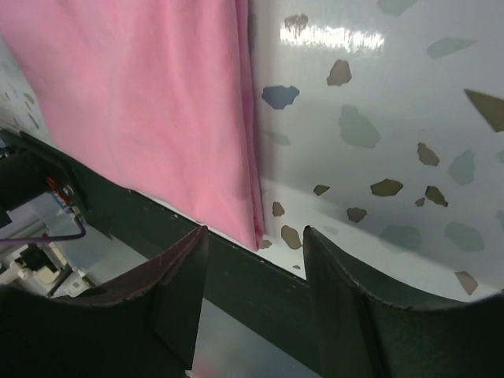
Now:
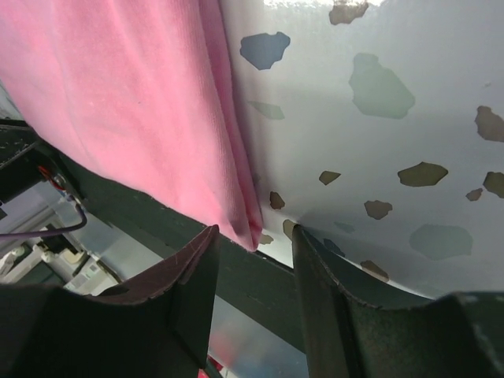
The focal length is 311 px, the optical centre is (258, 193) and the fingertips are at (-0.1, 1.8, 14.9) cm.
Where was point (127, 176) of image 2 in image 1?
[149, 185]
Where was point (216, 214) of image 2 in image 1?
[227, 220]
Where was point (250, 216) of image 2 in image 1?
[256, 221]
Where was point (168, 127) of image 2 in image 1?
[198, 147]
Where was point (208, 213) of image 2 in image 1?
[219, 219]
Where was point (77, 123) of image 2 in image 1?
[114, 139]
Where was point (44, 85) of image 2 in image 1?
[86, 107]
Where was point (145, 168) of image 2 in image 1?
[168, 178]
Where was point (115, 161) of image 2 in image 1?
[143, 173]
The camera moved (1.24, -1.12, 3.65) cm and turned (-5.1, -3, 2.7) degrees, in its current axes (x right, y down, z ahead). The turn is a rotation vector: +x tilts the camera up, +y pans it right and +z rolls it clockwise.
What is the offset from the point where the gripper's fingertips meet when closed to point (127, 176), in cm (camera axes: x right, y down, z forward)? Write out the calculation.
In image 1: (149, 185)
Lens distortion: small
With the camera's turn undone = (149, 185) rotated by (5.1, 3, -2.7) degrees = (166, 162)
Shift in x = 166 − 127 = 39 px
Pixels from centre = 166 − 258 = -92 px
Depth = (focal length × move right − pixels from centre × move ahead) ÷ shift = (311 × 1.24 − (-92) × 3.65) ÷ 39 = (385.64 − (-335.8)) ÷ 39 = 721.44 ÷ 39 = 18.5 cm
Right of the camera = (x − centre x) × depth ÷ focal length = (127 − 258) × 18.5 ÷ 311 = -7.8 cm
Down from the camera = (y − centre y) × depth ÷ focal length = (176 − 193) × 18.5 ÷ 311 = -1.0 cm
From the fingertips = (right, down, depth) − fingertips = (-7.8, -1.0, 18.5) − (-0.1, 1.8, 14.9) = (-7.7, -2.8, 3.6) cm
Between the fingers? no
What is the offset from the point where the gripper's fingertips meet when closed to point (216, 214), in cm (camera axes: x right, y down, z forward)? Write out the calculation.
In image 1: (227, 220)
Lens distortion: small
With the camera's turn undone = (227, 220) rotated by (5.1, 3, -2.7) degrees = (244, 193)
Shift in x = 244 − 216 = 28 px
Pixels from centre = 244 − 258 = -14 px
Depth = (focal length × move right − pixels from centre × move ahead) ÷ shift = (311 × 1.24 − (-14) × 3.65) ÷ 28 = (385.64 − (-51.1)) ÷ 28 = 436.74 ÷ 28 = 15.6 cm
Right of the camera = (x − centre x) × depth ÷ focal length = (216 − 258) × 15.6 ÷ 311 = -2.1 cm
Down from the camera = (y − centre y) × depth ÷ focal length = (214 − 193) × 15.6 ÷ 311 = 1.1 cm
From the fingertips = (right, down, depth) − fingertips = (-2.1, 1.1, 15.6) − (-0.1, 1.8, 14.9) = (-2.0, -0.7, 0.7) cm
Between the fingers? maybe
